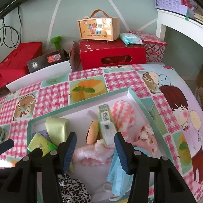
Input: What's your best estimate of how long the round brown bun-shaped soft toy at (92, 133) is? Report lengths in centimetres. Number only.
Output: 4.8
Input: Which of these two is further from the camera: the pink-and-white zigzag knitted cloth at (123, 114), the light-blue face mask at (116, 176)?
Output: pink-and-white zigzag knitted cloth
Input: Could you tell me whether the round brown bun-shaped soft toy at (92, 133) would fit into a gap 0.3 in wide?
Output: Nope.
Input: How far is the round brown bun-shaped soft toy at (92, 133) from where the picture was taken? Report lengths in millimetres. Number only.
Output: 167
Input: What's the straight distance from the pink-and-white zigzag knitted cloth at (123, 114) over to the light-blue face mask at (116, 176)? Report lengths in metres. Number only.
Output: 0.116
